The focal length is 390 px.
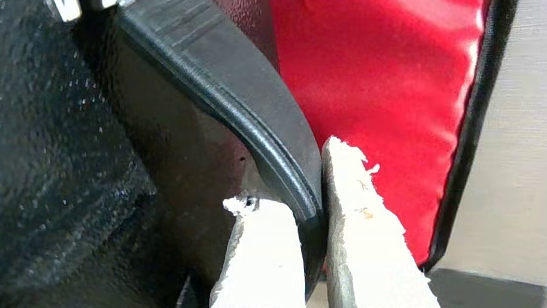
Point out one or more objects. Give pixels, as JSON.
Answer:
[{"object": "black strap", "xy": [224, 85]}]

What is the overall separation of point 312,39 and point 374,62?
34 millimetres

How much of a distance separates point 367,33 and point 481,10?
0.050m

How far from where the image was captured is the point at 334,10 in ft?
0.623

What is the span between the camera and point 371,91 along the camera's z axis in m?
0.210

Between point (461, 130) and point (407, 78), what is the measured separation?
42 mm

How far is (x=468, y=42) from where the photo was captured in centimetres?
18.2

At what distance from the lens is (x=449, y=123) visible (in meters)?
0.207

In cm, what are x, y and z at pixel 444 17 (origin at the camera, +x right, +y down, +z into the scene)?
(7.8, -6.2, 17.9)

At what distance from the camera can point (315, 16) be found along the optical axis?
0.195 metres

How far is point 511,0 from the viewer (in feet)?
0.563

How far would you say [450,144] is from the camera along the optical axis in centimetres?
21.4

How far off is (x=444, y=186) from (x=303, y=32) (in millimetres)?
123

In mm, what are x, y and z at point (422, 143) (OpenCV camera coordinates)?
(84, -6, 218)

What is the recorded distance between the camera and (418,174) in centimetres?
22.9
